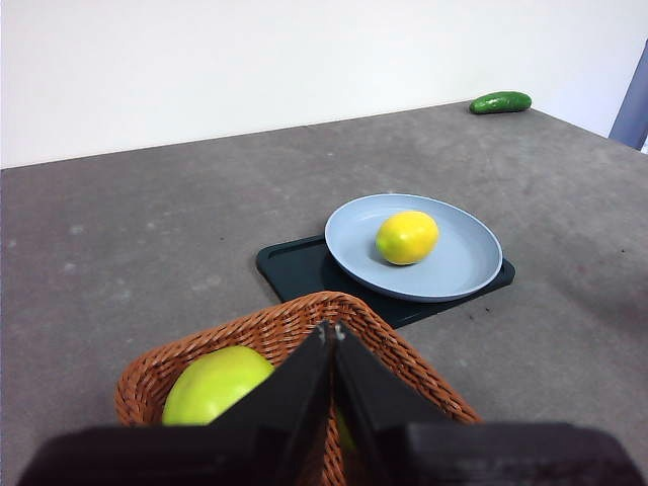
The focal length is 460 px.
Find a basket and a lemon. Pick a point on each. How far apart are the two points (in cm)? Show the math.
Basket: pixel (375, 339), depth ≈ 36.5 cm
Lemon: pixel (407, 238), depth ≈ 49.3 cm
Gap in the image plane ≈ 9.4 cm
Depth gap = 49.3 - 36.5 = 12.8 cm
Straight-line distance = √(gap in the image plane² + depth gap²) = √(9.4² + 12.8²) = 15.9 cm
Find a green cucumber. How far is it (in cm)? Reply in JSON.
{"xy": [501, 101], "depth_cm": 100.0}
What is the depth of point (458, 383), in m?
0.402
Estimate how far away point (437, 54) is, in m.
0.942
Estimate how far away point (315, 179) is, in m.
0.700
